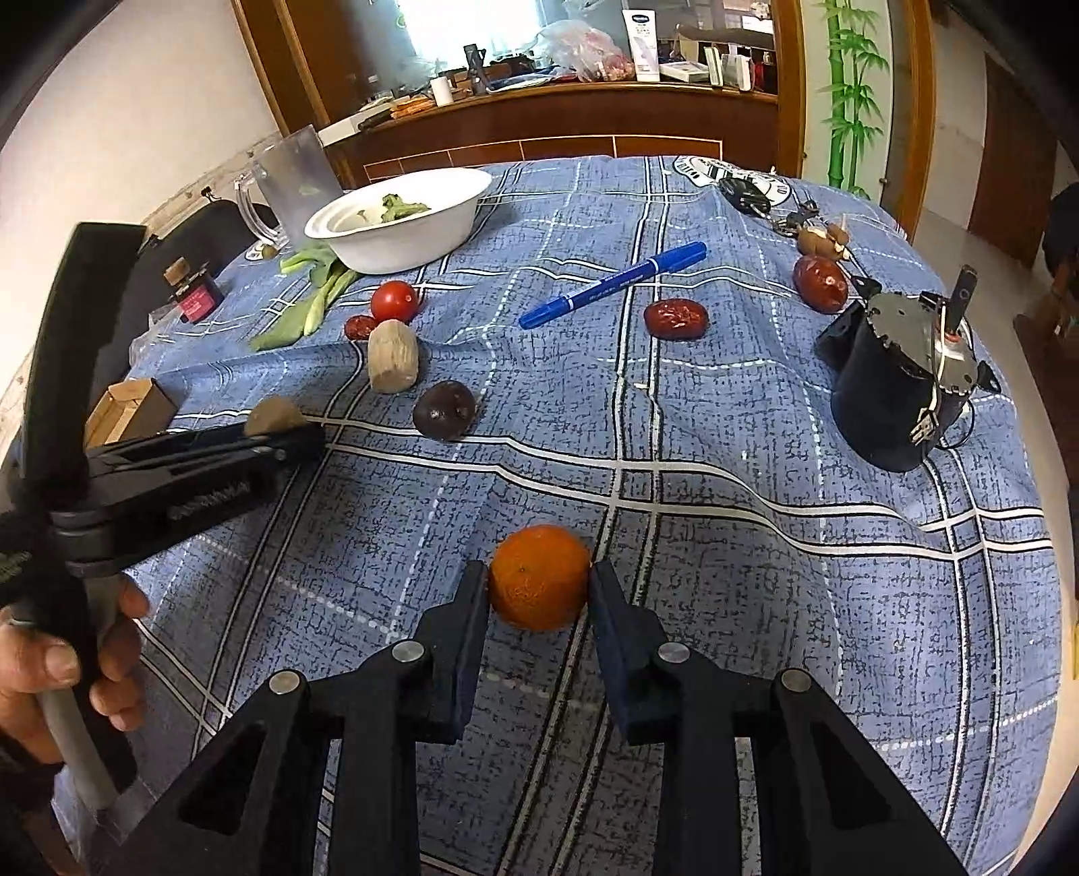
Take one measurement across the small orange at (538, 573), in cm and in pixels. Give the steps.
True span ≈ 3.1 cm
Opposite edges: (530, 630), (546, 524)
Apparent span = √((546 − 530)² + (630 − 524)²) = 107 px
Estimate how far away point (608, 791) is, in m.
0.092
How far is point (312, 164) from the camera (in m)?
0.290
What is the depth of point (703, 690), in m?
0.062
